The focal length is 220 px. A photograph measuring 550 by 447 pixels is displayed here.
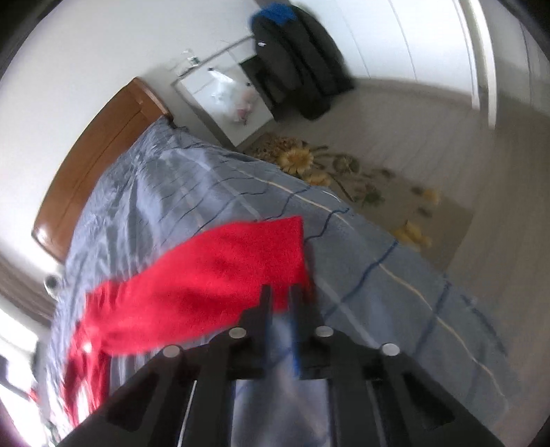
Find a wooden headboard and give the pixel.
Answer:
[98,156]

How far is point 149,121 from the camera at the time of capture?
54.08 inches

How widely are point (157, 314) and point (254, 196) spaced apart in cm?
16.7

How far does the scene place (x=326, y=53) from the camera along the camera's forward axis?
1.25 meters

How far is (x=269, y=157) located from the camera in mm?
1321

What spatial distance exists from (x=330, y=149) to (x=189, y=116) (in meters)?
1.32

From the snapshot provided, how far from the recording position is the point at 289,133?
1.41 metres

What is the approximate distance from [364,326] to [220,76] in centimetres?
160.2

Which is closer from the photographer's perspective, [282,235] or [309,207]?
[282,235]

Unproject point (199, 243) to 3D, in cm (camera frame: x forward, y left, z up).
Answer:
(20.1, 7.4, -1.9)

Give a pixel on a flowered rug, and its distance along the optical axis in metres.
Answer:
[363, 184], 0.844 metres

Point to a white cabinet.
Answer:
[240, 133]

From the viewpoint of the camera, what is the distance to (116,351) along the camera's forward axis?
206mm

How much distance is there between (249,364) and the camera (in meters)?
0.06

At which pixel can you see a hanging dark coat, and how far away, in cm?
(297, 59), 120.0 cm

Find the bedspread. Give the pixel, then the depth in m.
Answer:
(192, 191), 0.302 m

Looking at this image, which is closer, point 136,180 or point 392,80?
point 136,180

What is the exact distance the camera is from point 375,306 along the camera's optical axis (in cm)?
10.7

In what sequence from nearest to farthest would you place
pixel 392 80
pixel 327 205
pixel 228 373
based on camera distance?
pixel 228 373 → pixel 327 205 → pixel 392 80

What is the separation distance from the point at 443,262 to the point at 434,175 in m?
0.40

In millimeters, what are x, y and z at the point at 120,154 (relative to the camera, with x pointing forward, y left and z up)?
(1329, 1242, 574)

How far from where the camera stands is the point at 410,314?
0.10 metres
